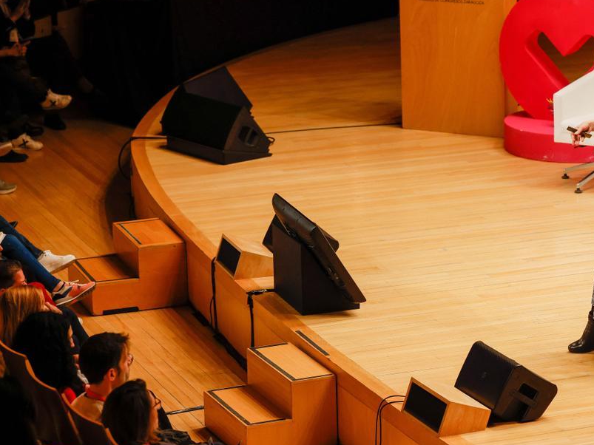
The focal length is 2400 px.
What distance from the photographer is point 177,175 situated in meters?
13.2

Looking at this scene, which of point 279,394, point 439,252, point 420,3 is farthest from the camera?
point 420,3

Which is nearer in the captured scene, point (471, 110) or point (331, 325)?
point (331, 325)

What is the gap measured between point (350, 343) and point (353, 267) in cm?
157

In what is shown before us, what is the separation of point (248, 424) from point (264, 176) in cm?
469

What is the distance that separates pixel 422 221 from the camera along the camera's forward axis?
11481 millimetres

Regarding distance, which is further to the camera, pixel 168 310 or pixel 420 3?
pixel 420 3

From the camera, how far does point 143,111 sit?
17177 millimetres

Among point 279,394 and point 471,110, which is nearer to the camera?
point 279,394

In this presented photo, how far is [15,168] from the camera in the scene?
1550cm

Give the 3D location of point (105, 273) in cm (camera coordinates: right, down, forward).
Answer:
(-92, 25, 1158)

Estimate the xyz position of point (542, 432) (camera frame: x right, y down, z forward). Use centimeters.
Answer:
(77, 66, 754)

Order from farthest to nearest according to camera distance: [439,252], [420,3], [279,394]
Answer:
[420,3] → [439,252] → [279,394]

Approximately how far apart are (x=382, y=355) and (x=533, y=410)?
3.72 feet

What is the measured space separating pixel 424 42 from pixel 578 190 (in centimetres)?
245

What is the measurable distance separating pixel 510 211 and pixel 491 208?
128mm

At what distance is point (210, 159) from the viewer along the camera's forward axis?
45.2ft

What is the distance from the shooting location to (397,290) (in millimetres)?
9904

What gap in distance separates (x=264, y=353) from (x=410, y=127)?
19.4ft

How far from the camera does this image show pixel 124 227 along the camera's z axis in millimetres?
11881

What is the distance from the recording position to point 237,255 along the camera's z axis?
33.4 ft

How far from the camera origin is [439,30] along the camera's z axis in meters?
14.1

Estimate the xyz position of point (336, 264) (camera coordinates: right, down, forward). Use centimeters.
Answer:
(15, 16, 916)
